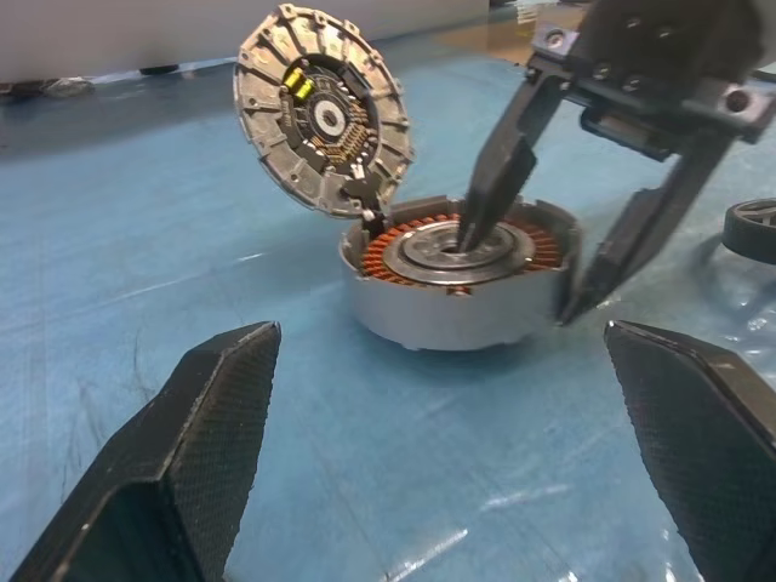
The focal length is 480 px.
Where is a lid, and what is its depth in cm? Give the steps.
Position in the image: (324, 120)
Edge pixels: (254, 33), (393, 193)
Span in pixels = sqrt((393 - 254)^2 + (193 - 33)^2) = 212 px
Physical span ≈ 8.3 cm
Distance = focal length * physical span / span in pixels = 480 * 8.3 / 212 = 18.8 cm
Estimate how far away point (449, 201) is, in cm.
21.5
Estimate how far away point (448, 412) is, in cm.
16.3
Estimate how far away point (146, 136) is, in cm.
41.1
